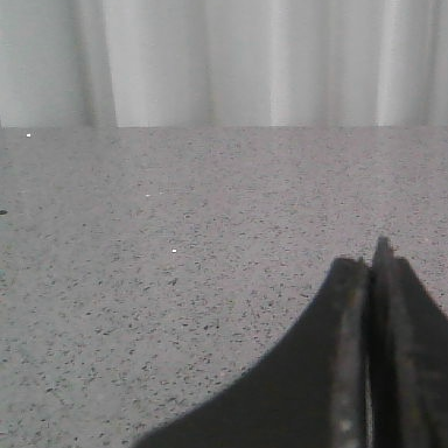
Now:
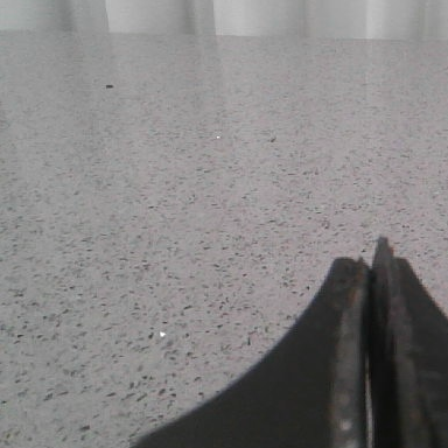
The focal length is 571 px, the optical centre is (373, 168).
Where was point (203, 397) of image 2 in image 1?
out of view
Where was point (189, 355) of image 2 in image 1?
out of view
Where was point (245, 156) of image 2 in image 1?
[146, 307]
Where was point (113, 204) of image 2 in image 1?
[10, 387]
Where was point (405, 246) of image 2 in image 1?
hidden
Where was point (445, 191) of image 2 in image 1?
hidden
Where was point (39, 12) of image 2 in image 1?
out of view
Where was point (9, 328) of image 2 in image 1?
out of view
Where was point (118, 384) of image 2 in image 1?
out of view
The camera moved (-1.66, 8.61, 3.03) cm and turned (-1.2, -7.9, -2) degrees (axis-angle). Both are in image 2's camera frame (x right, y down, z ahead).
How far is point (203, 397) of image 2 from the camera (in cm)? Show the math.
In image 1: out of view, so can't triangulate
Estimated depth ≈ 19.1 cm
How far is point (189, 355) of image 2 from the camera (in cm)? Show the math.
In image 1: out of view, so can't triangulate
Estimated depth ≈ 20.8 cm
